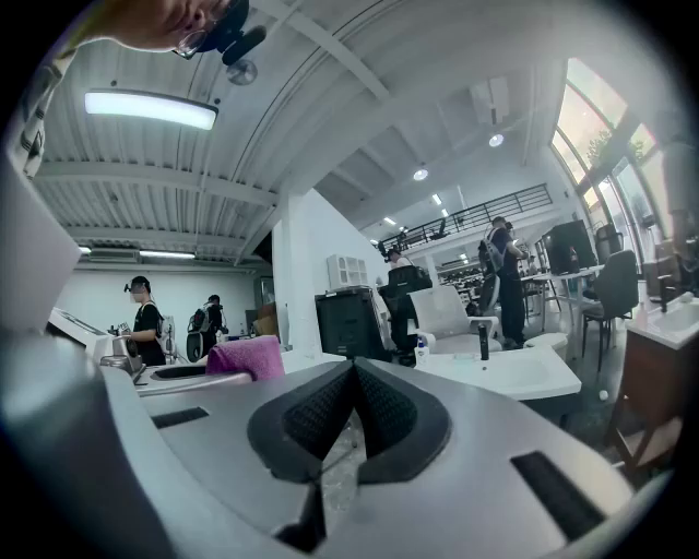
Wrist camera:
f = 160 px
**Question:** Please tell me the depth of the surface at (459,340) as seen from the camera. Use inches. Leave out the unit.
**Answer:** 43.5

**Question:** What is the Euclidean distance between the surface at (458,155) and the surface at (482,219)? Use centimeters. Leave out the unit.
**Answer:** 257.2

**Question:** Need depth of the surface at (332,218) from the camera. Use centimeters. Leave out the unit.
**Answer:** 375.3

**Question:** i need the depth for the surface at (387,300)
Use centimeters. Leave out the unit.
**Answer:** 165.5

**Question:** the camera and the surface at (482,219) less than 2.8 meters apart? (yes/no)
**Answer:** no

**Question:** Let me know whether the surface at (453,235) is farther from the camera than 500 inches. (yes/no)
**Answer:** no

